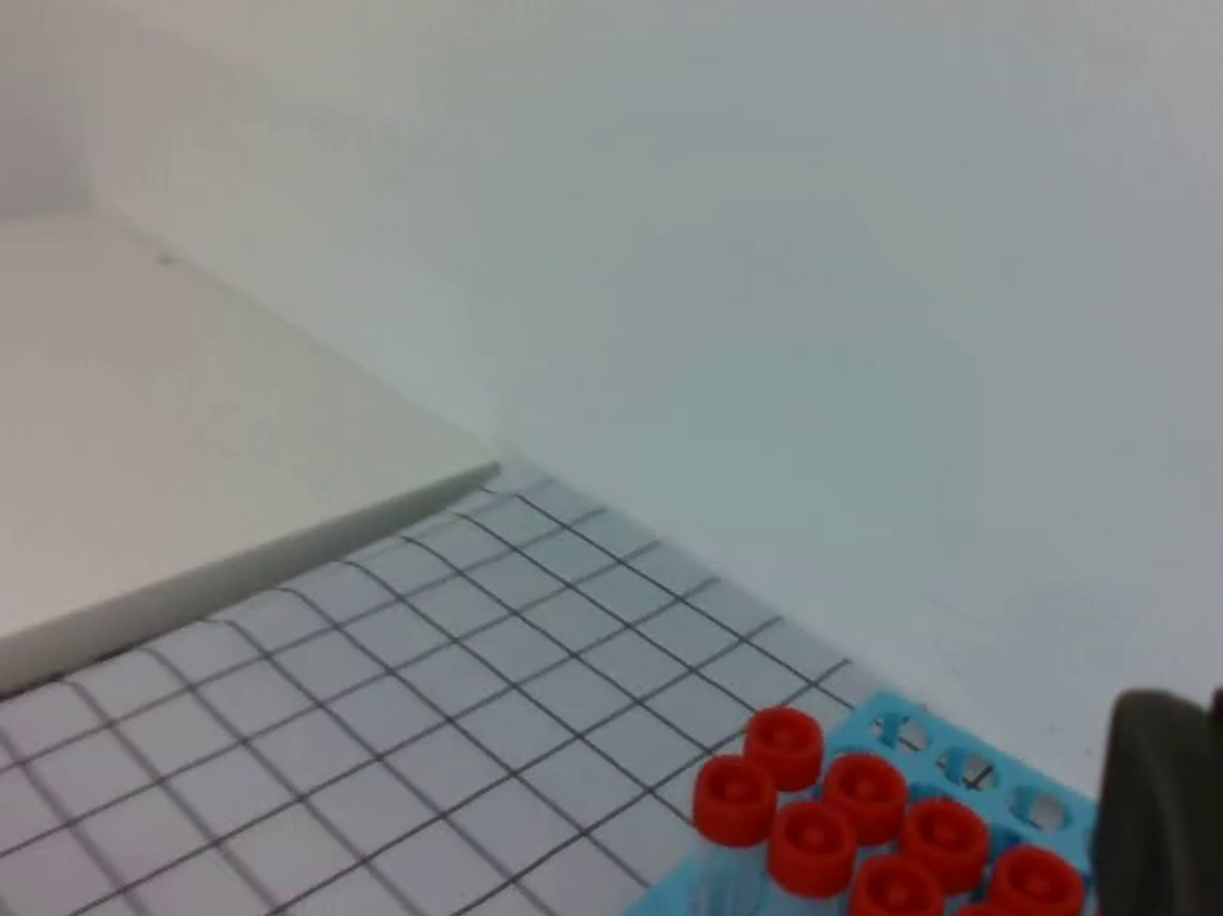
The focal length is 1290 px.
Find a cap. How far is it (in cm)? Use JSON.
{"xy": [737, 794], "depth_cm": 44.3}
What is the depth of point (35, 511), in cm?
73.2
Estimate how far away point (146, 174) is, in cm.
102.5
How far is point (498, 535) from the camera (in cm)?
74.3
